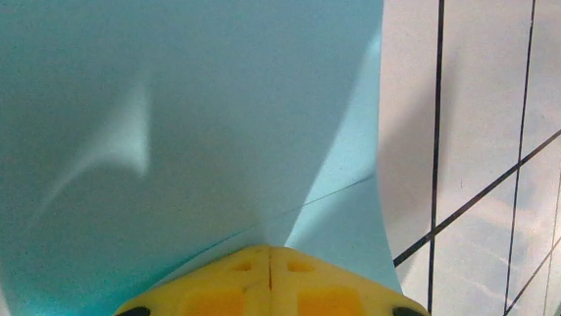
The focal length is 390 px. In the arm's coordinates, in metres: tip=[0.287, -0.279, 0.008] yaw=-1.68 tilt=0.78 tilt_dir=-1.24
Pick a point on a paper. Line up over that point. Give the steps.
Paper: pixel (163, 83)
Where the gripper would land: (261, 264)
Offset right in the image ≈ -0.024 m
Offset up in the image ≈ 0.045 m
Image right, in the arm's axes = (cos(yaw), sin(yaw)) = (cos(-1.68), sin(-1.68)) = (-0.109, -0.994)
Image up, in the arm's axes = (-sin(yaw), cos(yaw)) = (0.994, -0.109)
Move = offset right · image right + offset up · image up = -0.024 · (-0.109, -0.994) + 0.045 · (0.994, -0.109) = (0.047, 0.019) m
Target = tip + move = (0.287, -0.279) + (0.047, 0.019) = (0.334, -0.260) m
Distance to move = √(0.047² + 0.019²) = 0.051 m
Lined up already (within 0.02 m)? 0.051 ≥ 0.02, so no
